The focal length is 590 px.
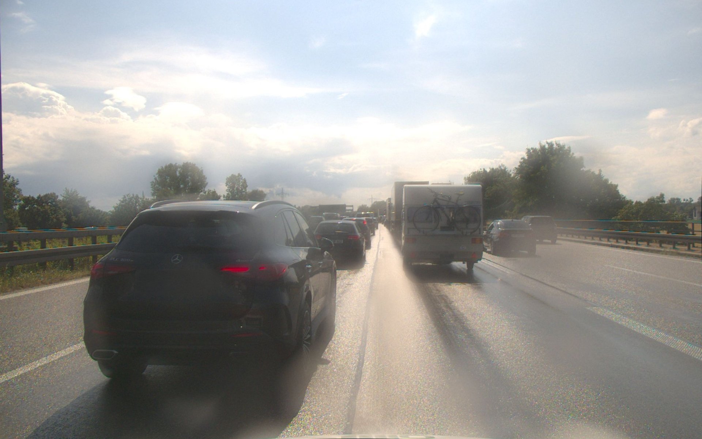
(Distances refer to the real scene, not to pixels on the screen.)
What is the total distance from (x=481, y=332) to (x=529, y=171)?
56.5 m

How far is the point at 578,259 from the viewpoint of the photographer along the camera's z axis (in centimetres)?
2127

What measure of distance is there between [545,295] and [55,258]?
38.8ft

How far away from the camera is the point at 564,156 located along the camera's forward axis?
2361 inches

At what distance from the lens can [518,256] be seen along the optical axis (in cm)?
2305

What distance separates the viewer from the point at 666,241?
3013 centimetres

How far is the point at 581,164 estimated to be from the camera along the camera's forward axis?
60.0m

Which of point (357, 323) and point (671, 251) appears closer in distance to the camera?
point (357, 323)

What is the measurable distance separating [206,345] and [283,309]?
623 mm

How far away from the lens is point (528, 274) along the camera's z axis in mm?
15872

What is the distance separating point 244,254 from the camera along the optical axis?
4.66m

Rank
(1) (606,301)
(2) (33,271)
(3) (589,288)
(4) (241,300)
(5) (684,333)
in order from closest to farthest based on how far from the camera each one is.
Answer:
1. (4) (241,300)
2. (5) (684,333)
3. (1) (606,301)
4. (3) (589,288)
5. (2) (33,271)

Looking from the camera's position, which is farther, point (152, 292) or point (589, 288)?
point (589, 288)

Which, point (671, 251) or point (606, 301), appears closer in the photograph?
point (606, 301)

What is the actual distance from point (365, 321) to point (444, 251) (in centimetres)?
756

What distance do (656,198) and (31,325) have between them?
5577cm

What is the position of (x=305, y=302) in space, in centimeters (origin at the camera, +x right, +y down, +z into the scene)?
(-45, 72, 517)

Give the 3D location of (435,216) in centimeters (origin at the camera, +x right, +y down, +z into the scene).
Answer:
(213, 1, 1596)

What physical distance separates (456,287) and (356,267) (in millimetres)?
5713

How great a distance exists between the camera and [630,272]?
1623 centimetres

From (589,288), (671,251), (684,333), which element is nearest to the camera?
(684,333)

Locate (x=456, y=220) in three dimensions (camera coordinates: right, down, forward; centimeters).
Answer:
(263, 11, 1562)

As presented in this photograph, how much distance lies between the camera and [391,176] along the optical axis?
43.7 metres
